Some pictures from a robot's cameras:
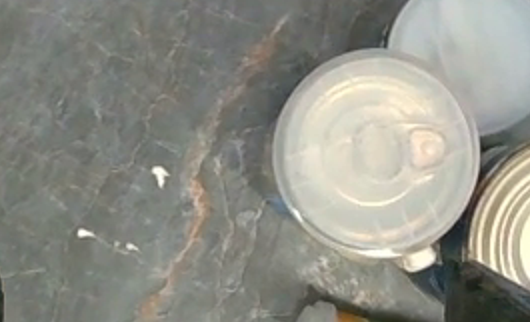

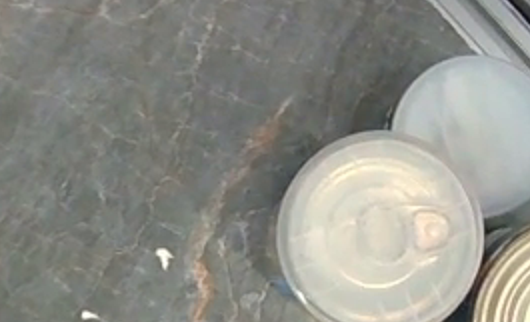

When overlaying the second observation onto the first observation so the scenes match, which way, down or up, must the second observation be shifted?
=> up
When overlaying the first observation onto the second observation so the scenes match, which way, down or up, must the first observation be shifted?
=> down
